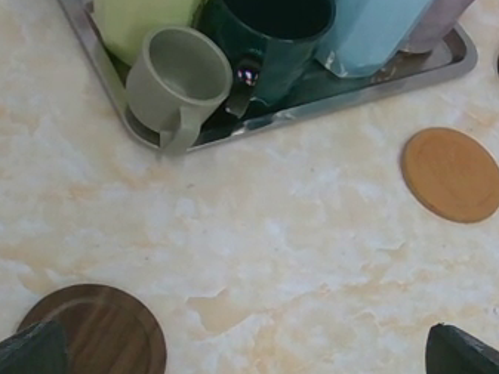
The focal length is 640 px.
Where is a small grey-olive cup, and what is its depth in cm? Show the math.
Pixel: (185, 65)
Edges: (145, 125), (206, 38)
Size in pixels = √((206 - 145)² + (125 - 38)²) = 106 px
Actual size ≈ 7.6 cm
Distance = focal length · actual size / size in pixels = 640 · 7.6 / 106 = 45.9 cm
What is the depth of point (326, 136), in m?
0.512
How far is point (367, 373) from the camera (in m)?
0.426
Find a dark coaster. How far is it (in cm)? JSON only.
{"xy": [114, 340], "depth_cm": 38.7}
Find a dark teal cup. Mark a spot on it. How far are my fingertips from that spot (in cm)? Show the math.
Where the fingertips would meet: pixel (241, 342), depth ≈ 14.9 cm
Dark teal cup: pixel (268, 14), depth ≈ 48.5 cm
Ahead = object depth - fingertip depth = 48.5 - 14.9 = 33.6 cm
Right of the fingertips ≈ 2.1 cm
Down from the fingertips ≈ -20.6 cm
Total distance = √(ahead² + right² + down²) = √(33.6² + 2.1² + (-20.6)²) = 39.5 cm
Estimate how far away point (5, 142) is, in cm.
43.6
